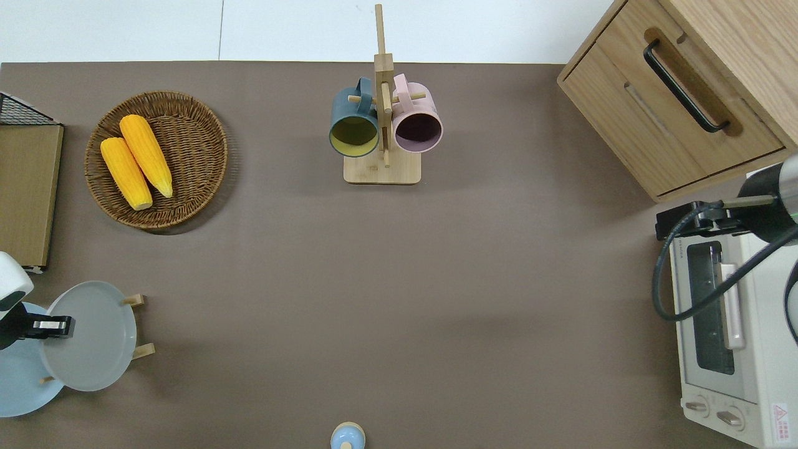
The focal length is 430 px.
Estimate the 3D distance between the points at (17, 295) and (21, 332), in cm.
8.3
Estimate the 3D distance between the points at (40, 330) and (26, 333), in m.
0.022
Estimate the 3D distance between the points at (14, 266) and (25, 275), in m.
0.017
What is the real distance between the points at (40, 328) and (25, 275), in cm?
10.9
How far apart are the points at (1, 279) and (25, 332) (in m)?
0.109
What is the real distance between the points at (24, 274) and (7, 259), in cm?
2.8
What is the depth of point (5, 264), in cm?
53.1
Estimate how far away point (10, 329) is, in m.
0.557
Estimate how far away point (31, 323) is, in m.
0.590
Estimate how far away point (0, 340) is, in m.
0.552
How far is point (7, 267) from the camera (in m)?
0.529
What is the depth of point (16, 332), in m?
0.568
